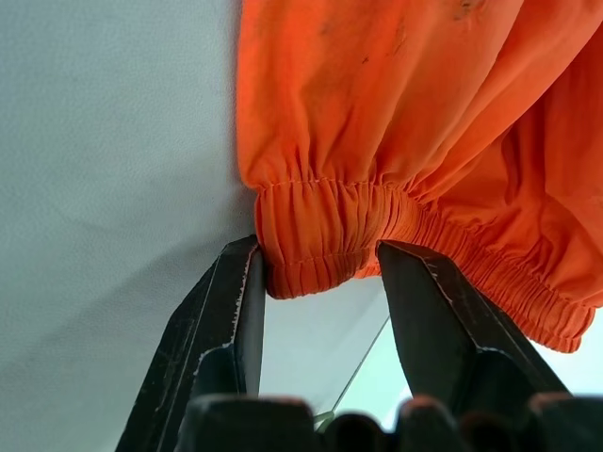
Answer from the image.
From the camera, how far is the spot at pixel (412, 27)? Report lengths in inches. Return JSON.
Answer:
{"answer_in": 3.3}
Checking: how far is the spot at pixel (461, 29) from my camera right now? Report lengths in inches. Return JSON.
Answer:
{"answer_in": 3.4}
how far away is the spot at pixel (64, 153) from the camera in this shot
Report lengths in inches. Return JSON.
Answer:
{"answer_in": 2.7}
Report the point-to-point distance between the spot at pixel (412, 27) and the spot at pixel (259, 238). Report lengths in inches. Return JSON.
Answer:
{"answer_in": 2.4}
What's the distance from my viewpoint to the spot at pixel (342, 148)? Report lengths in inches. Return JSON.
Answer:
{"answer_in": 3.7}
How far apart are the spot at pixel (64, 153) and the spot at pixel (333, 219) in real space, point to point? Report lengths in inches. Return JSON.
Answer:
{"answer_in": 2.4}
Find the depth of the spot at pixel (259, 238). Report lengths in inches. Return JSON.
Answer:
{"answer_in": 3.7}
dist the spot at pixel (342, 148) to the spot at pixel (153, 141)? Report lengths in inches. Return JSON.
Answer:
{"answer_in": 1.8}
